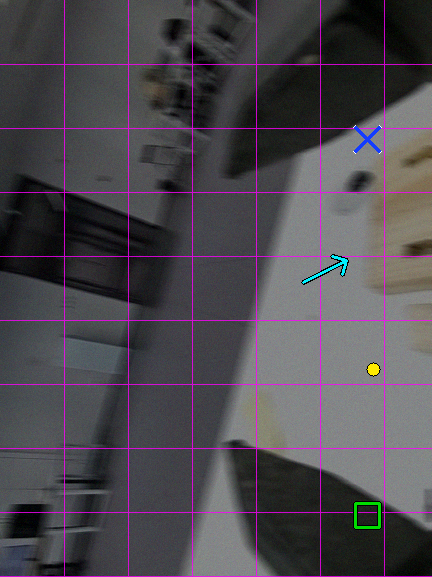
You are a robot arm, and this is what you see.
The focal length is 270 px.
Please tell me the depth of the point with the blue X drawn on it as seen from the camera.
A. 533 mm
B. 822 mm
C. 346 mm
C.
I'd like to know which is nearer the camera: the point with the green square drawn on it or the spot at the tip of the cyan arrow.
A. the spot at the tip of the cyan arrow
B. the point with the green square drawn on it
B.
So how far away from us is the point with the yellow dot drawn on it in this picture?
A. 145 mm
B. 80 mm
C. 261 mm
C.
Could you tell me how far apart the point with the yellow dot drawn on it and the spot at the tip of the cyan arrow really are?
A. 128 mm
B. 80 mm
A.
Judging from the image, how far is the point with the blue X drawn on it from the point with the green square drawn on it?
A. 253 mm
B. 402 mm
B.
